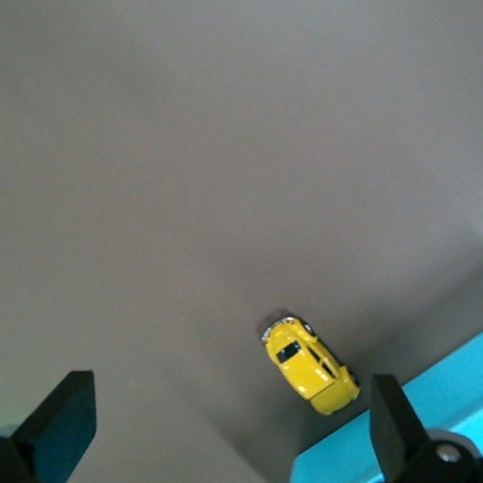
End to end, the car spans about 108 mm.
To grasp the car, the gripper must open about 51 mm.
The depth of the car is 431 mm.
